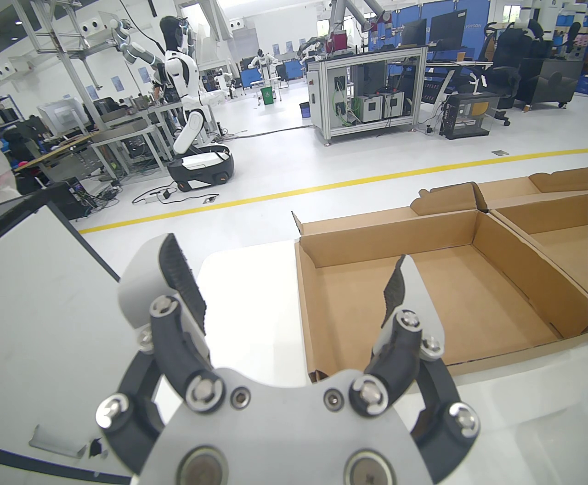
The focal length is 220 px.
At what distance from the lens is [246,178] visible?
2494mm

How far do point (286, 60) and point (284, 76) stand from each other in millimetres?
405

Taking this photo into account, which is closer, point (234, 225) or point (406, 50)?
point (234, 225)

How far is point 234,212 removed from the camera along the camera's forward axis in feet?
6.463

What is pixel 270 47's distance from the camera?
5.079 m

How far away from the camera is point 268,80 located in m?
5.749

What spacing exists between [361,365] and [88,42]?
4850 millimetres

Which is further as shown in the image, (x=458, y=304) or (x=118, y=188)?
(x=118, y=188)

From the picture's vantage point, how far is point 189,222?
2004 millimetres

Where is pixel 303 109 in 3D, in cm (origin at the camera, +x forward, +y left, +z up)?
(400.2, -31.5, 251.5)

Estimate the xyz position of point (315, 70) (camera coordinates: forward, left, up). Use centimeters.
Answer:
(252.5, -34.3, 207.0)

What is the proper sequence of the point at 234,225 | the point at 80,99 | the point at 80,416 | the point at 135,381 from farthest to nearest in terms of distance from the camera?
the point at 80,99
the point at 234,225
the point at 80,416
the point at 135,381

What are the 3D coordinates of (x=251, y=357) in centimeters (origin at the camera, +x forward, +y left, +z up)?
(31.6, 5.1, -16.2)

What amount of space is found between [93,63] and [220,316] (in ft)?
16.958

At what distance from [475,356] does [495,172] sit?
91.00 inches

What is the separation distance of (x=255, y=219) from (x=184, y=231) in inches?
25.16

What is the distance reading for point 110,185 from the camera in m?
3.179

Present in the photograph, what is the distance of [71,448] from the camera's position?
316 millimetres

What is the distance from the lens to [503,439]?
0.187 m

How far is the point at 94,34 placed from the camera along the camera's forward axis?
2.631 metres

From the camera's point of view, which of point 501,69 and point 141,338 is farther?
point 501,69

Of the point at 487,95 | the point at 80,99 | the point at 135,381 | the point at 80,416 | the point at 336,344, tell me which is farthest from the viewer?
the point at 80,99

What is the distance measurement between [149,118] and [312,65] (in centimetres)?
241.6
